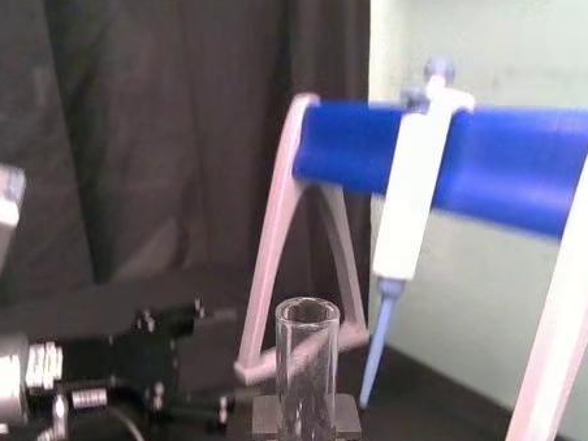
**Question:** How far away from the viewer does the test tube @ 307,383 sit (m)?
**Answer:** 0.136 meters

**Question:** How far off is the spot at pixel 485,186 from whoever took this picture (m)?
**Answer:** 0.324 meters

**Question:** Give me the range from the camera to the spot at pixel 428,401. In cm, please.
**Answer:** 49.1 centimeters

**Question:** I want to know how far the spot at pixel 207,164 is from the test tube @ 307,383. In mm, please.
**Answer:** 709 millimeters

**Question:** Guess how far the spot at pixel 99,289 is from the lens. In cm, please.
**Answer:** 74.2 centimeters

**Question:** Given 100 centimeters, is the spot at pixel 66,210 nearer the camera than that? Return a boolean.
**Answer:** true

